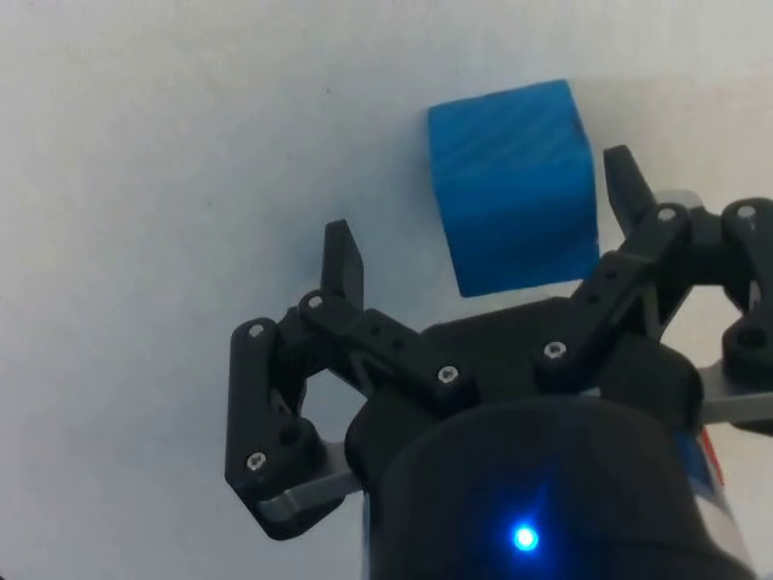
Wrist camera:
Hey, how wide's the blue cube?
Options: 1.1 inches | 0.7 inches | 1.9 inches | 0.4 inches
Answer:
1.9 inches
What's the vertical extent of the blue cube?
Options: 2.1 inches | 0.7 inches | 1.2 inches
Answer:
2.1 inches
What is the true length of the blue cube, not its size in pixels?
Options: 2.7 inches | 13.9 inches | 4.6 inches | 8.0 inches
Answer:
2.7 inches
